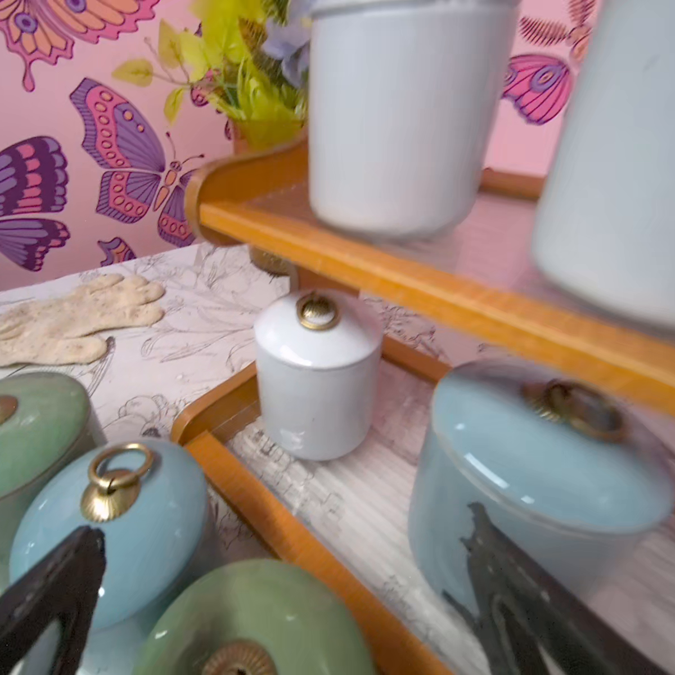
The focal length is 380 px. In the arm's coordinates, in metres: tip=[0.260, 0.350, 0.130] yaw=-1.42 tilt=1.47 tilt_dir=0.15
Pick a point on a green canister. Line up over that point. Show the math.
Green canister: at (259, 607)
Spot straight below the gripper: (289, 630)
Offset right in the picture ≈ -0.009 m
Offset up in the picture ≈ 0.005 m
Picture right, in the arm's axes = (cos(yaw), sin(yaw)) = (cos(-1.42), sin(-1.42)) = (0.150, -0.989)
Picture up, in the arm's axes = (-sin(yaw), cos(yaw)) = (0.989, 0.150)
Move = offset right × picture right + offset up × picture up = -0.009 × (0.150, -0.989) + 0.005 × (0.989, 0.150) = (0.004, 0.010) m
Target = tip + move = (0.260, 0.350) + (0.004, 0.010) = (0.264, 0.360) m
Length of the move = √(0.004² + 0.010²) = 0.011 m
Lined up already (within 0.02 m)? 0.011 < 0.02, so yes
